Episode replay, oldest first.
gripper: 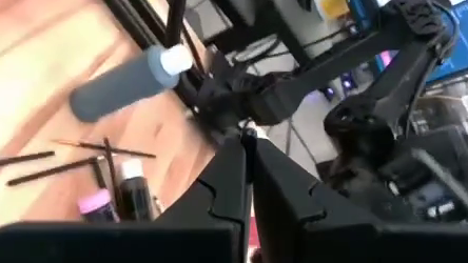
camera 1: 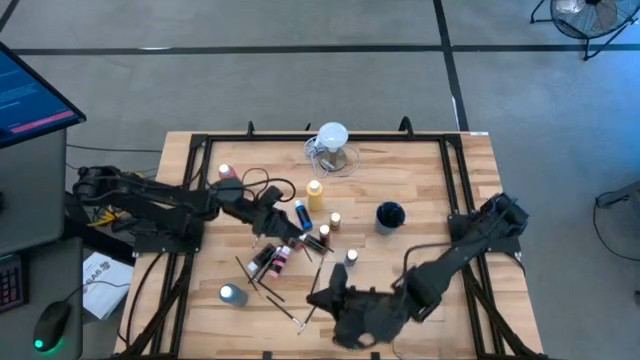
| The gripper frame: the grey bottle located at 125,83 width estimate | 1.7 inches. |
